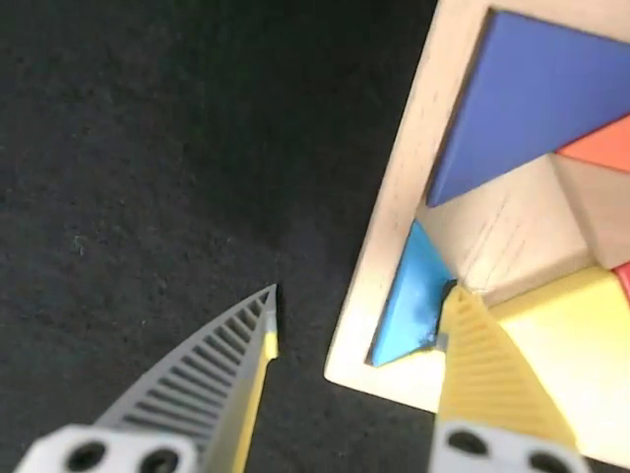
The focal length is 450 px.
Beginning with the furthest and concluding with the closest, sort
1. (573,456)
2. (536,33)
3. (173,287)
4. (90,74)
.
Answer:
(173,287)
(90,74)
(536,33)
(573,456)

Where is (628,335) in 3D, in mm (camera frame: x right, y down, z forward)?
(88, 28, 121)

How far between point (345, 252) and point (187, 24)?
72 millimetres

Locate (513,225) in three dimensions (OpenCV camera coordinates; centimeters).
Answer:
(5.5, -0.2, 11.9)

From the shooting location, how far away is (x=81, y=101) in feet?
0.401

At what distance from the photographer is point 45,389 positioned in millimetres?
163

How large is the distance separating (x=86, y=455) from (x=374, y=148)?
9.1 centimetres

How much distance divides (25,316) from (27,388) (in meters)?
0.031

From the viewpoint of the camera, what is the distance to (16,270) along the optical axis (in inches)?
5.75

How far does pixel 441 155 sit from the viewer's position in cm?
11.4

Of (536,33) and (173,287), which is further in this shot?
(173,287)

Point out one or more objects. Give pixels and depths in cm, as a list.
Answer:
- wall (379,286): 12.9 cm
- small light blue triangle (412,294): 12.7 cm

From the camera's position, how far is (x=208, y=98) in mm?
117

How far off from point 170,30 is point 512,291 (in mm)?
114

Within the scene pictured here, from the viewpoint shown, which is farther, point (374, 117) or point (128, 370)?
point (128, 370)

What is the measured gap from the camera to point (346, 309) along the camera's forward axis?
13.3 cm

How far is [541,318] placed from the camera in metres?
0.122

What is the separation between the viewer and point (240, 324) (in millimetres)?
109
